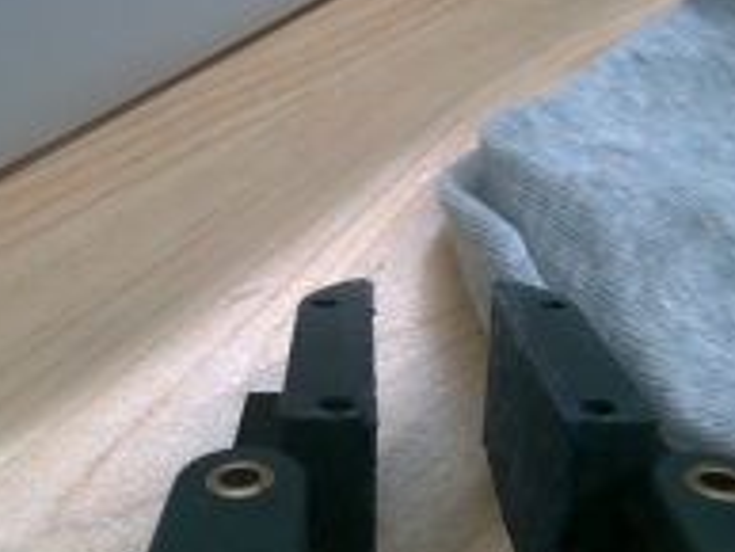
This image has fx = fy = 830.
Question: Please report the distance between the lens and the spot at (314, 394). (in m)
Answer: I'd say 0.073m.

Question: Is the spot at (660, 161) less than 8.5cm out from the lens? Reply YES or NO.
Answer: NO

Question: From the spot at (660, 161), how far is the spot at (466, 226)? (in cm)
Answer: Just about 3.8cm.

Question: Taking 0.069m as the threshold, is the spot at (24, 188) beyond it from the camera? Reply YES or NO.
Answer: YES

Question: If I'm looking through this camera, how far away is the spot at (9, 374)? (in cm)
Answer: About 11.8cm from the camera.

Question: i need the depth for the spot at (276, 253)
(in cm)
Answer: 13.5cm or so.

